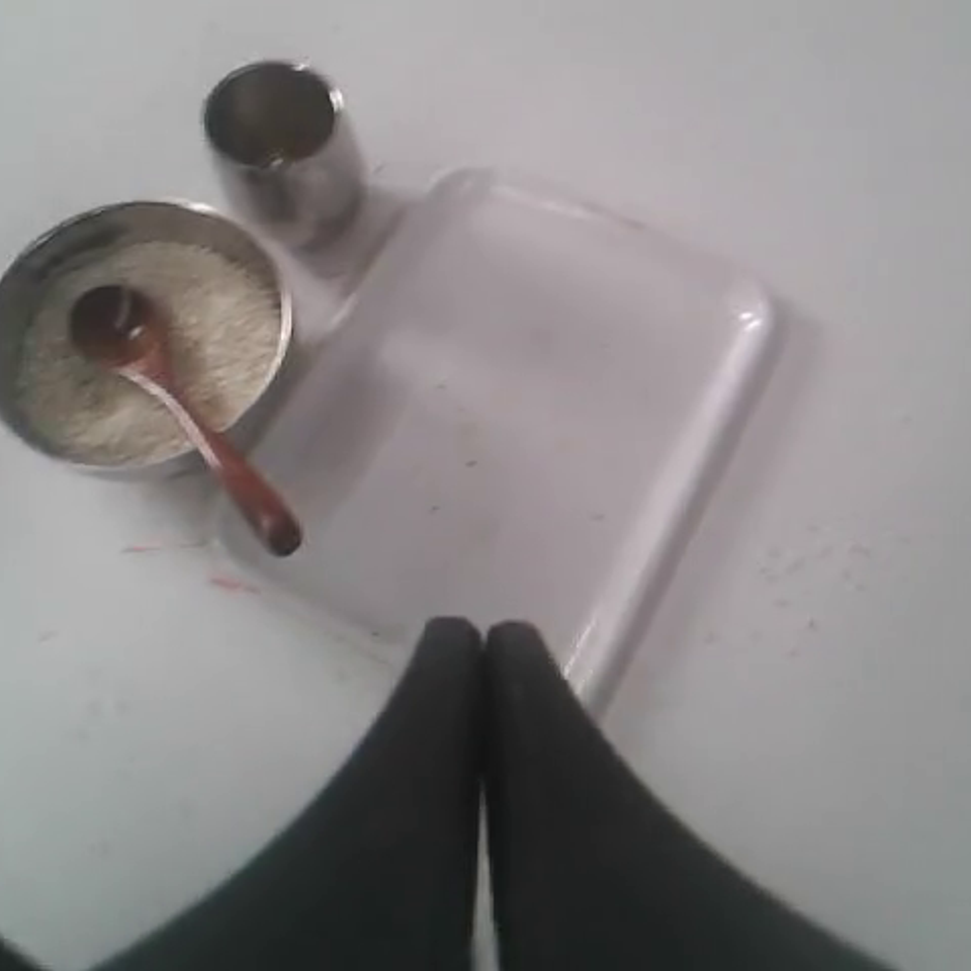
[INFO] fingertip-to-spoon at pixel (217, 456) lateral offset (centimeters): 11.1 to the left
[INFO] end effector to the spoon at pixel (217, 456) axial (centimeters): 29.8
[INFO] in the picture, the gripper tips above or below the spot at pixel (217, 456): below
